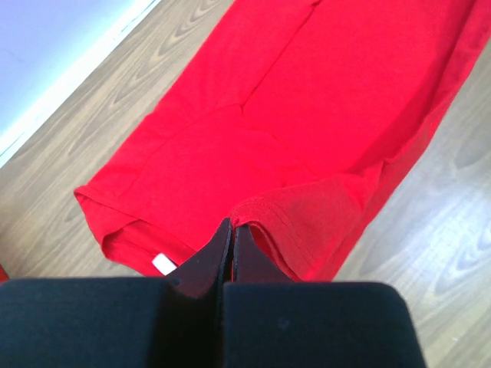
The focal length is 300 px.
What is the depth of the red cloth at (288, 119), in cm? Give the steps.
True size ≈ 30.3 cm
Edges: (201, 47), (385, 201)
Size in pixels = √((385 − 201)² + (201 − 47)²) = 240 px
Depth = focal length × true size / size in pixels = 300 × 30.3 / 240 = 37.9 cm
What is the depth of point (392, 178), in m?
0.317
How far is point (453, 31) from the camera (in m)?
0.349
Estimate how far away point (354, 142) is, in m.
0.349
